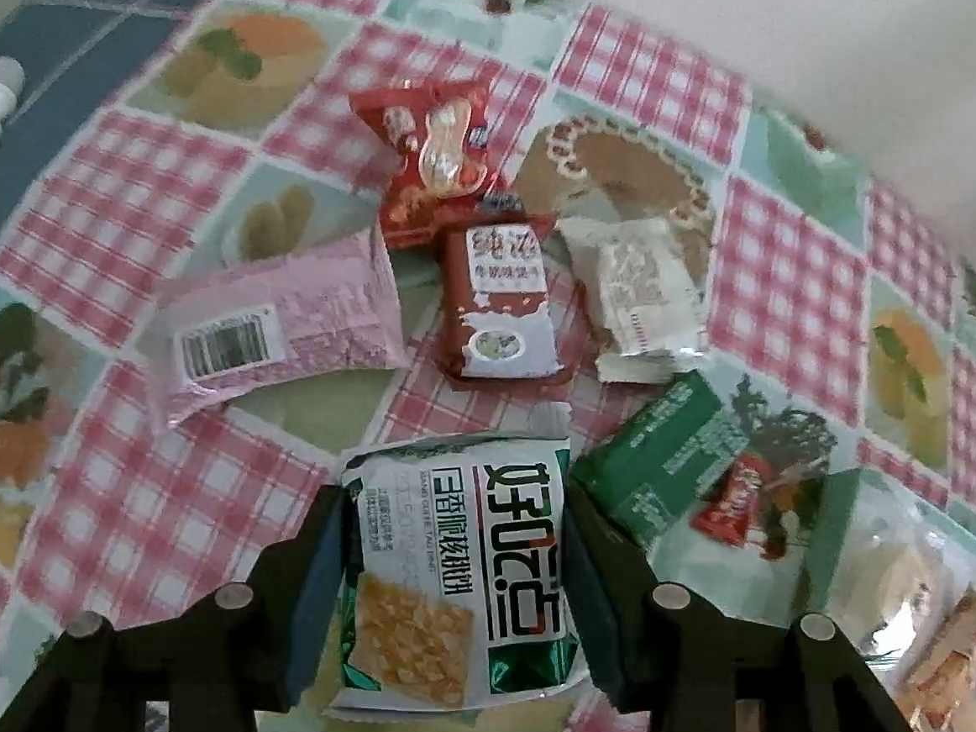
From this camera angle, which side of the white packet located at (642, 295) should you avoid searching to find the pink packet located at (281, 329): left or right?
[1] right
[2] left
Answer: [1]
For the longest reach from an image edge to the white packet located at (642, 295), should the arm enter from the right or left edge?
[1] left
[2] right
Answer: [1]
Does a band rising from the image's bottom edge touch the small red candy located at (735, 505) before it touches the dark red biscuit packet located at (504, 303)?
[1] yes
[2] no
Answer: [1]
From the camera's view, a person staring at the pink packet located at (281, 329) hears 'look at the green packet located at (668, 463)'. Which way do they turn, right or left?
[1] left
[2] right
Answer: [2]
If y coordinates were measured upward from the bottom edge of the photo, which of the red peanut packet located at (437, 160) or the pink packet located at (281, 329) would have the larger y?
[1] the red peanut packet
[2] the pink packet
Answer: [1]
